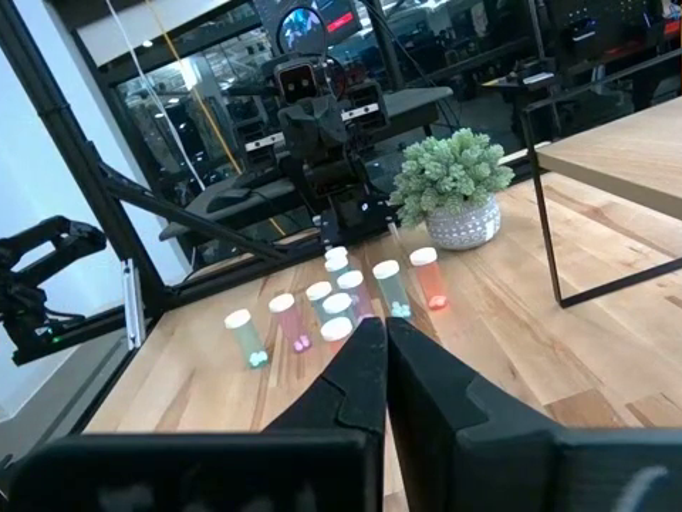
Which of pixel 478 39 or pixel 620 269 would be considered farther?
pixel 478 39

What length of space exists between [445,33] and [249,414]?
365.6 centimetres

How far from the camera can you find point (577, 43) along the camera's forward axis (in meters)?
2.066

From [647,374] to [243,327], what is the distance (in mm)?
357

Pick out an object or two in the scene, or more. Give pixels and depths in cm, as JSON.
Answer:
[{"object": "plant", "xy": [453, 181], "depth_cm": 52.9}, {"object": "bottles", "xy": [337, 302], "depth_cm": 47.0}]

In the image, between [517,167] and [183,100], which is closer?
[517,167]

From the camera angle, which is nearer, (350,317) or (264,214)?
(350,317)

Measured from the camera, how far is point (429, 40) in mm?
3509

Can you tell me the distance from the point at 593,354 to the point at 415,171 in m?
0.298

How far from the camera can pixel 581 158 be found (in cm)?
29.3

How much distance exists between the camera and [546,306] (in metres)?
0.415

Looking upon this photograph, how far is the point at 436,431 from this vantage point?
65 millimetres

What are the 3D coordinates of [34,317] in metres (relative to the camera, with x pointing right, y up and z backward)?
(-0.526, -0.106, -0.792)

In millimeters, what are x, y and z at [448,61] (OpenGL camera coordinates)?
(828, 1496, -3536)

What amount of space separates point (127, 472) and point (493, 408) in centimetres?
4.7

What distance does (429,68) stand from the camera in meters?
3.583

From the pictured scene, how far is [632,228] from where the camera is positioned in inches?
19.01

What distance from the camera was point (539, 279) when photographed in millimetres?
460
